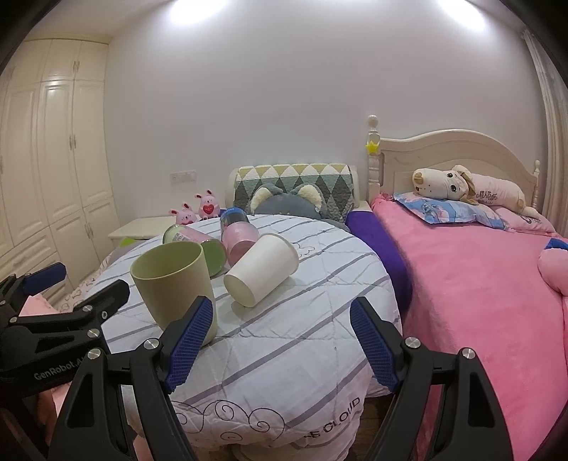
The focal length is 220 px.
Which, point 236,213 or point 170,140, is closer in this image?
point 236,213

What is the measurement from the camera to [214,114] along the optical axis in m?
1.204

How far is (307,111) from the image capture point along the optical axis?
110.9cm

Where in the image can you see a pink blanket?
(479,301)

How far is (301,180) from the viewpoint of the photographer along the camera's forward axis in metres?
1.145

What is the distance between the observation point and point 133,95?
1.178 meters

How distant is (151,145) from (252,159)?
869 mm

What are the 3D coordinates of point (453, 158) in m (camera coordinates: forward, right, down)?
(1.007, 1.115, -0.545)

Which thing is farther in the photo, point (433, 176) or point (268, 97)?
point (268, 97)

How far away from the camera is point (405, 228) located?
82.8cm

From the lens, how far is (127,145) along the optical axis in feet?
4.595

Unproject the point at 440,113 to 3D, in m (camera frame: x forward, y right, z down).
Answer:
(0.917, 1.010, -0.815)

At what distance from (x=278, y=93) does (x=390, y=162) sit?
2.566 feet

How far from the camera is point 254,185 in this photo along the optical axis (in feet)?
3.900

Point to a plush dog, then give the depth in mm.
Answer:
[462, 186], 861 mm

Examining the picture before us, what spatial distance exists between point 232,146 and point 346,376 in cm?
139.5

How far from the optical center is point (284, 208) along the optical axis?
1038 mm

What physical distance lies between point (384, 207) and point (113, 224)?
91.39 inches

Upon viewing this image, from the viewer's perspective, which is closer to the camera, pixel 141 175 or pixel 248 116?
pixel 248 116
